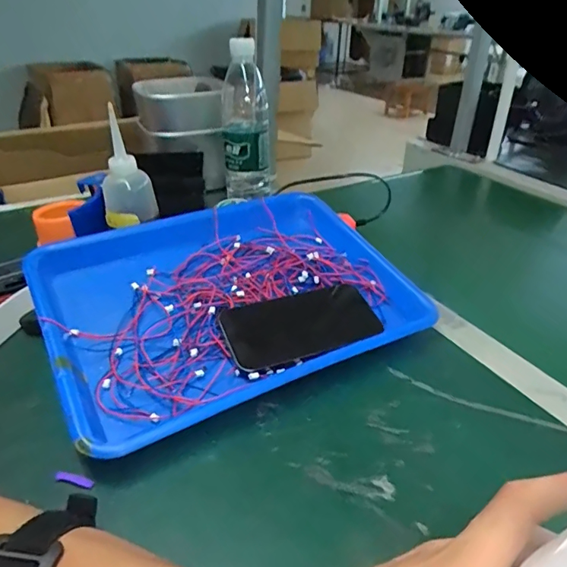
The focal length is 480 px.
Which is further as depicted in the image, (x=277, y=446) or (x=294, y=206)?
(x=294, y=206)

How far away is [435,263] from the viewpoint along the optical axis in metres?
1.05

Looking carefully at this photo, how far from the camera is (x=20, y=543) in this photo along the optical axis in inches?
9.07

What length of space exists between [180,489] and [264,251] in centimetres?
26.9

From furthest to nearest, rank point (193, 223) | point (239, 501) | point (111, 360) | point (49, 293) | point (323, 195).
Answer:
point (323, 195), point (193, 223), point (49, 293), point (111, 360), point (239, 501)

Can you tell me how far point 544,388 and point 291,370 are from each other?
0.21 meters

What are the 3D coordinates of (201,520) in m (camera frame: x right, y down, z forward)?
(-0.053, 0.152, 0.310)

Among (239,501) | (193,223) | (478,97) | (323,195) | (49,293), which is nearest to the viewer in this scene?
(239,501)

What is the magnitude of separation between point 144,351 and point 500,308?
896mm

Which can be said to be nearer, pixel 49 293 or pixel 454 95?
pixel 49 293

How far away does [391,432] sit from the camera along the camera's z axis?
0.36 m

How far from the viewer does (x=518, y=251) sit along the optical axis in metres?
1.02

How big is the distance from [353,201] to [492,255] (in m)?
0.40

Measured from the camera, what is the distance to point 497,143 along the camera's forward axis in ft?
3.02

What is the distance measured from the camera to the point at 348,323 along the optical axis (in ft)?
1.53

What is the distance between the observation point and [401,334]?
42.9 cm

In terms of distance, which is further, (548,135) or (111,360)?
(548,135)

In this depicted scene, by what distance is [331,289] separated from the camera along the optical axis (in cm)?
48.3

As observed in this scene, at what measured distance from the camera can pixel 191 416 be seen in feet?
1.14

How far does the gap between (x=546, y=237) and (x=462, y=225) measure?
6.64 inches

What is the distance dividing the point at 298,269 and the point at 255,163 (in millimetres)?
229

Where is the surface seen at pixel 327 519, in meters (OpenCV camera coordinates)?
(0.029, 0.151, 0.310)

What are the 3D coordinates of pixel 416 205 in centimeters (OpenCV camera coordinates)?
(26.9, -15.8, 97.9)
